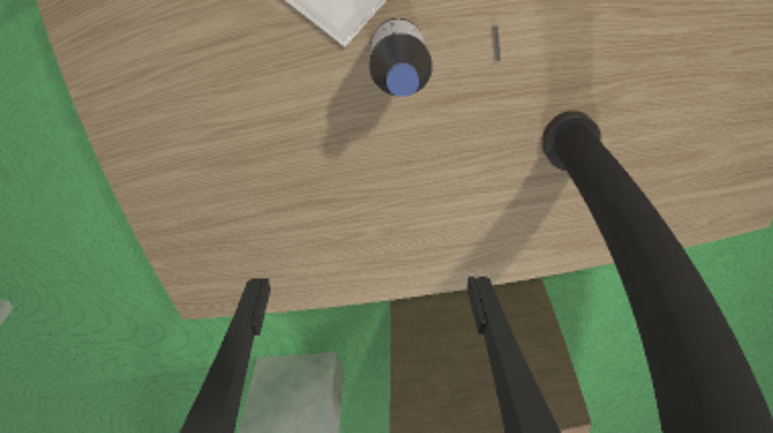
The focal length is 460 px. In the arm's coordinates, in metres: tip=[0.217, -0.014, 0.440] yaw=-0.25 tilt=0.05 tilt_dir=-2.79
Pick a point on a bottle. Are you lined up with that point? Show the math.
Bottle: at (399, 57)
Spot straight below the gripper: (380, 50)
Gap right in the image ≈ 0.019 m
Gap up in the image ≈ -0.002 m
Image right, in the arm's axes = (cos(yaw), sin(yaw)) = (cos(-0.25), sin(-0.25)) = (0.969, -0.247)
Image up, in the arm's axes = (-sin(yaw), cos(yaw)) = (0.247, 0.969)
Move = gap right × image right + gap up × image up = 0.019 × (0.969, -0.247) + (-0.002) × (0.247, 0.969) = (0.018, -0.007) m
Target = tip + move = (0.217, -0.014) + (0.018, -0.007) = (0.235, -0.021) m
Length of the move = √(0.018² + (-0.007)²) = 0.019 m
Lined up (within 0.02 m)? 0.019 < 0.02, so yes
